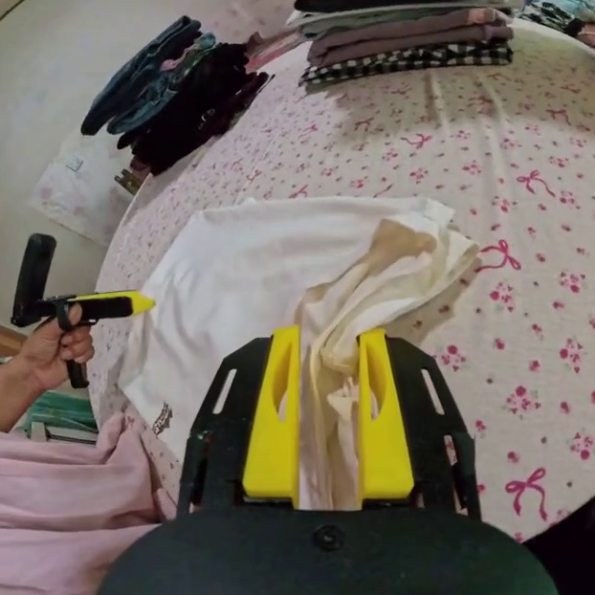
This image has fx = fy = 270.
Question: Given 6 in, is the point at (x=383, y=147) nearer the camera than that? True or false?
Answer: False

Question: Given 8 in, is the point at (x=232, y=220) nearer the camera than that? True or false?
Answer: False

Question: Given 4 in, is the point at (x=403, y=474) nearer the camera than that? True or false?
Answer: True

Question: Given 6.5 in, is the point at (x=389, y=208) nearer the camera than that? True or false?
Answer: False

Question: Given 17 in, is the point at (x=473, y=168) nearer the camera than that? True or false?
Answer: True

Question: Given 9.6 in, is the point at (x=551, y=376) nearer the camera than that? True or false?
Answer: True

